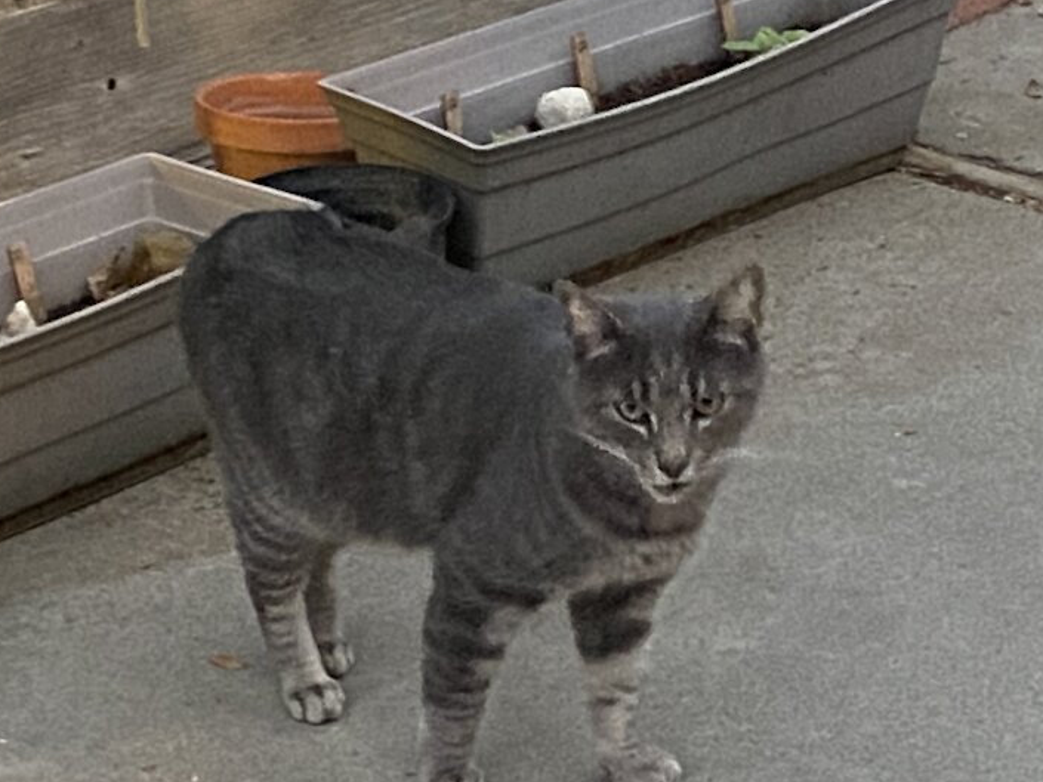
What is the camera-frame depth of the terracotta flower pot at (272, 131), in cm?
501.6
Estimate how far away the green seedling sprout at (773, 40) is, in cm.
551.2
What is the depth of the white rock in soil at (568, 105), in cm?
529.3
